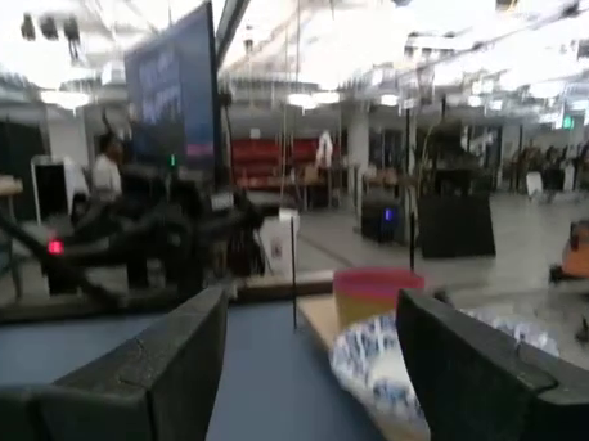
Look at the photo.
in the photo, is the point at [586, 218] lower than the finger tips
no

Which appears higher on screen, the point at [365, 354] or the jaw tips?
the jaw tips

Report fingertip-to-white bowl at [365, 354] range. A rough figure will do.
about 330 millimeters

